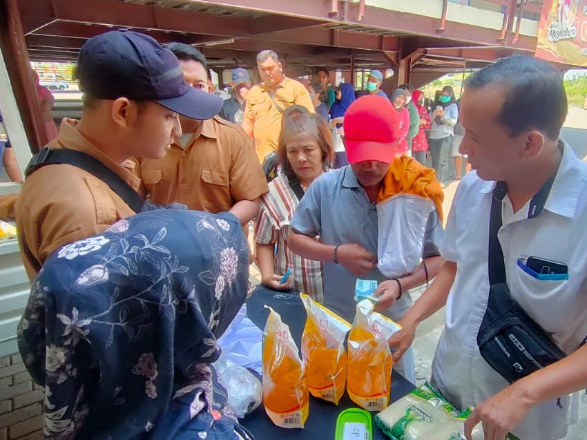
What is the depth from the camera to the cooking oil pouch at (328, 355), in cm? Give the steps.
Edges: (302, 294), (337, 404)
Real size parallel to the image plane ≈ 36.4 cm
Apparent size = √((337 − 302)² + (404 − 294)²) = 115 px
Focal length ≈ 400 px
Depth = focal length × real size ÷ apparent size = 400 × 36.4 ÷ 115 = 126.6 cm
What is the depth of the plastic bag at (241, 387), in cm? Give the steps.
Edges: (220, 356), (244, 417)
Real size parallel to the image plane ≈ 20.4 cm
Apparent size = √((244 − 220)² + (417 − 356)²) = 66 px
Depth = focal length × real size ÷ apparent size = 400 × 20.4 ÷ 66 = 123.6 cm
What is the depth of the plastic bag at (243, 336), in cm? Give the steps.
Edges: (244, 304), (244, 367)
Real size parallel to the image plane ≈ 24.1 cm
Apparent size = 367 − 304 = 63 px
Depth = focal length × real size ÷ apparent size = 400 × 24.1 ÷ 63 = 153.0 cm
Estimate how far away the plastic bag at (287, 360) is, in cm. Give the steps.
Edges: (278, 314), (277, 426)
Real size parallel to the image plane ≈ 32.2 cm
Apparent size = √((278 − 277)² + (426 − 314)²) = 112 px
Depth = focal length × real size ÷ apparent size = 400 × 32.2 ÷ 112 = 115.0 cm
